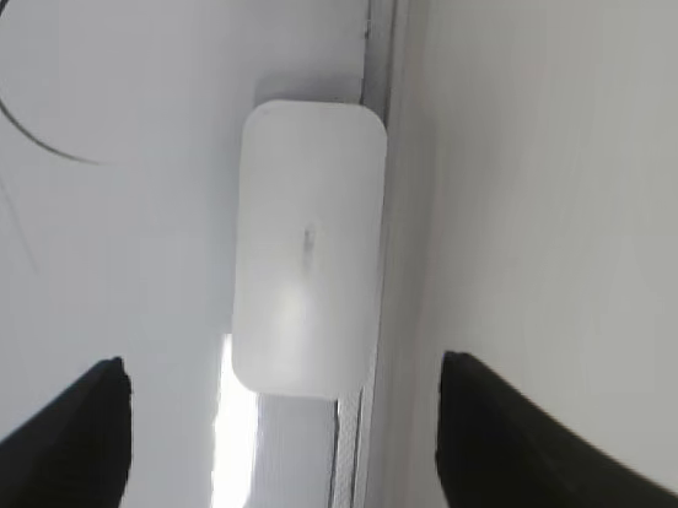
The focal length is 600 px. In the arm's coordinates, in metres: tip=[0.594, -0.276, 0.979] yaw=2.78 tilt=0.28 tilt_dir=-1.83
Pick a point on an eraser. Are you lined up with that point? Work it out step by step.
Eraser: pixel (310, 247)
Where the gripper would land: (286, 278)
Error right in the image ≈ 0.010 m
Error up in the image ≈ 0.015 m
Image right, in the arm's axes = (cos(yaw), sin(yaw)) = (cos(2.78), sin(2.78)) = (-0.935, 0.354)
Image up, in the arm's axes = (-sin(yaw), cos(yaw)) = (-0.354, -0.935)
Move = error right × image right + error up × image up = 0.010 × (-0.935, 0.354) + 0.015 × (-0.354, -0.935) = (-0.015, -0.010) m
Goal = tip + move = (0.594, -0.276) + (-0.015, -0.010) = (0.579, -0.286) m
Length of the move = √((-0.015)² + (-0.010)²) = 0.018 m
Lined up (within 0.02 m)? 0.018 < 0.02, so yes
